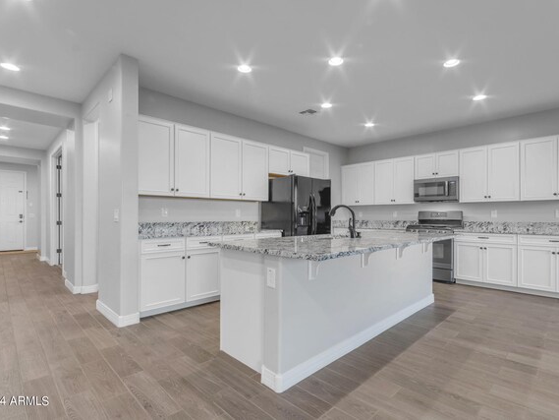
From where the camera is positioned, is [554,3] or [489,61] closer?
[554,3]

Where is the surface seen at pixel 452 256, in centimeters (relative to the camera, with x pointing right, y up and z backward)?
(278, -74, -491)

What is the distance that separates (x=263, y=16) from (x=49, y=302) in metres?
4.14

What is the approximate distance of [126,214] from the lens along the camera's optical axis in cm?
314

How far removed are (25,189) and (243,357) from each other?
9.61 m

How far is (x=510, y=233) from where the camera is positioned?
14.5ft

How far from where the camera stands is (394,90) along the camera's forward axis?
3822mm

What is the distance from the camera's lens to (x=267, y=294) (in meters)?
2.05

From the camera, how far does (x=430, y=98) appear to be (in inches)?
160

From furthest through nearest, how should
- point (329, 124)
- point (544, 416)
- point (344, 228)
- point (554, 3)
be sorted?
point (344, 228) → point (329, 124) → point (554, 3) → point (544, 416)

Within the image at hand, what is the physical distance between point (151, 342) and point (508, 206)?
5.28 meters

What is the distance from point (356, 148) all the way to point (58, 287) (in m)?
6.03

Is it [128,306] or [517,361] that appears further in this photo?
[128,306]

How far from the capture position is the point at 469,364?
229cm

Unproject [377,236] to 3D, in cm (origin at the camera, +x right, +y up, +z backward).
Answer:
(102, -28, -321)

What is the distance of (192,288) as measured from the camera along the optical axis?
374cm

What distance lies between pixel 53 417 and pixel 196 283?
204cm

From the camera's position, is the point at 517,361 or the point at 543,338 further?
the point at 543,338

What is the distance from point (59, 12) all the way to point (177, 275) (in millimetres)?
2583

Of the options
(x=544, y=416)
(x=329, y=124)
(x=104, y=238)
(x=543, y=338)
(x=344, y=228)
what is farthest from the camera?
(x=344, y=228)

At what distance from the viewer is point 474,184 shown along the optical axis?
4.91m

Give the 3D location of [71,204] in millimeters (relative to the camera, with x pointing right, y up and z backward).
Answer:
(-3060, 87, -4760)

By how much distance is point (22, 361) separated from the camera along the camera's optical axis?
95.8 inches
